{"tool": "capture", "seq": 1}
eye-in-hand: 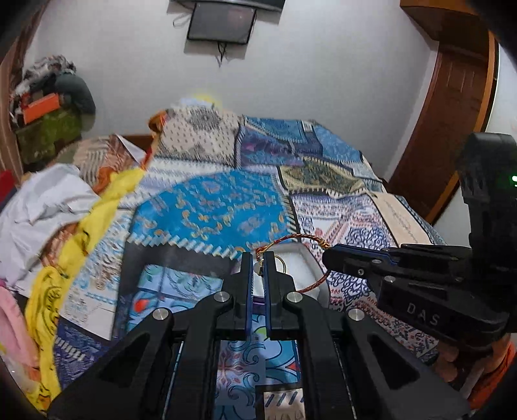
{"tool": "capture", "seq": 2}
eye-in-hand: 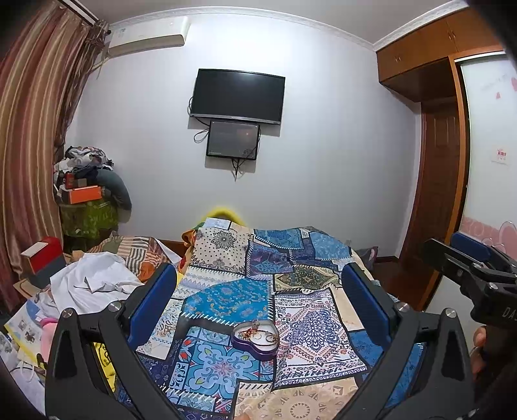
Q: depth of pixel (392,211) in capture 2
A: 188.2cm.
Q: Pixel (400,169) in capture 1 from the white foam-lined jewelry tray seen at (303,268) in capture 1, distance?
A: 225.6cm.
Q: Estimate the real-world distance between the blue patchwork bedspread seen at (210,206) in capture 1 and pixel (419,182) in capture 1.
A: 208.3cm.
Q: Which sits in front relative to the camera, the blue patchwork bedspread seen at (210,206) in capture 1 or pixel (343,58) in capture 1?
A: The blue patchwork bedspread seen at (210,206) in capture 1.
